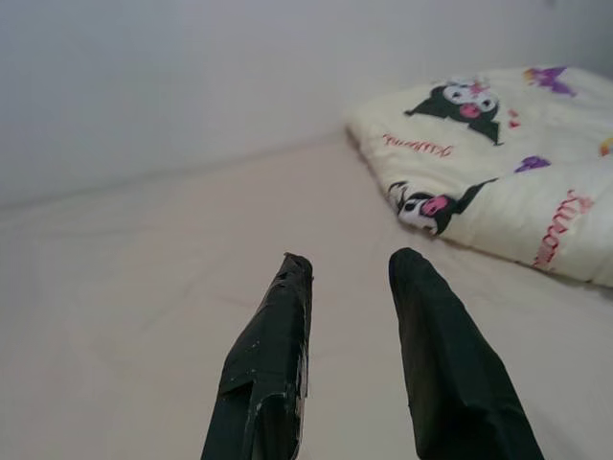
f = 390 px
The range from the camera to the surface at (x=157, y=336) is 57.4 cm.
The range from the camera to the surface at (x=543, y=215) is 53.5 cm.
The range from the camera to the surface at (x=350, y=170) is 84.0 cm.
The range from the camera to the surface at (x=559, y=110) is 82.9 cm.
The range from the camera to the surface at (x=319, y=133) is 95.9 cm.
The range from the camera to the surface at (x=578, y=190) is 54.4 cm.
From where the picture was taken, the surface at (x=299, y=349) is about 6.9 cm away.
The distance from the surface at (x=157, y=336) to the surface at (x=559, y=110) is 90.1 cm.
